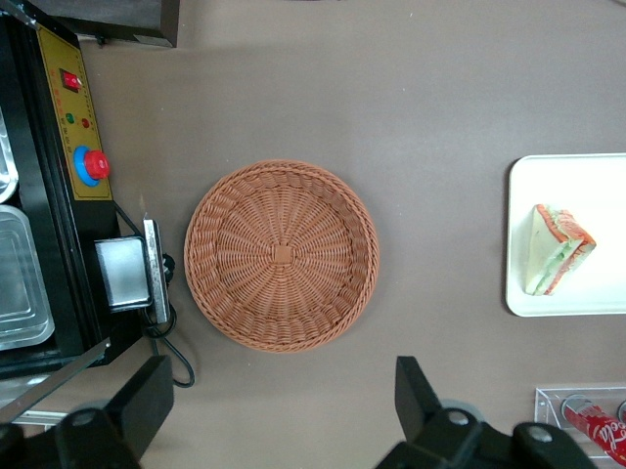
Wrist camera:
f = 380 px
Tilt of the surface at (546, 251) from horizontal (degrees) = 86°
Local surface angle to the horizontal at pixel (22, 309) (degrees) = 5°
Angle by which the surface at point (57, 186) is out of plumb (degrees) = 63°
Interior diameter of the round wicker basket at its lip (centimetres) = 27.3 cm
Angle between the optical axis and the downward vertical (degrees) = 6°
